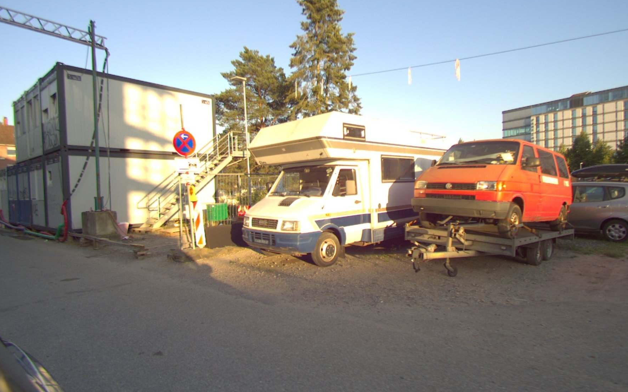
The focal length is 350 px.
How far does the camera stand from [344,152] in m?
6.80

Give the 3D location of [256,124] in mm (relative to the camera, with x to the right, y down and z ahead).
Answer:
(-6072, -7352, 37093)

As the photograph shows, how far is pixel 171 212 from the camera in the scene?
13776 millimetres

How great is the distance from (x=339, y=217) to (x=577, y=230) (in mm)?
6935

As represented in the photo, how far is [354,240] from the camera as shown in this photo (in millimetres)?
7409

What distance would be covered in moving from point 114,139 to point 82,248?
4.23 meters

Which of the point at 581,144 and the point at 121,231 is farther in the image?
the point at 581,144

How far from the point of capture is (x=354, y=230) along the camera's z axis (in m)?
7.40

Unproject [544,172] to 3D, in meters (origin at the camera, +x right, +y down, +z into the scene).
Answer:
(4.60, -0.45, 7.02)

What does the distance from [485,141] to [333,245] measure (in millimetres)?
3618

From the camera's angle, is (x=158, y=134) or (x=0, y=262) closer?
(x=0, y=262)

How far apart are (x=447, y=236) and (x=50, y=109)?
13.8 m

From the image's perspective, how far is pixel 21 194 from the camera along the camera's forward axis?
16128 mm

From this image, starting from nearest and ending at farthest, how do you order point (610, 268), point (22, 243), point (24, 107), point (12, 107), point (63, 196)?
point (610, 268), point (63, 196), point (22, 243), point (24, 107), point (12, 107)

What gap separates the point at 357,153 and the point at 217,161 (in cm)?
1049

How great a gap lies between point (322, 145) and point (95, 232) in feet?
26.9

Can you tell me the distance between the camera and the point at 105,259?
877 centimetres

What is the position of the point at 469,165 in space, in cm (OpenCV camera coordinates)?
(288, -55, 649)

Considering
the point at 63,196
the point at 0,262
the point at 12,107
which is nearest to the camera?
the point at 0,262

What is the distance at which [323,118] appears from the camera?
6719mm

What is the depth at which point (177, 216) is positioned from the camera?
14958mm

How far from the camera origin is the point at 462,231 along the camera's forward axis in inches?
275

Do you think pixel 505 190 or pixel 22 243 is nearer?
pixel 505 190
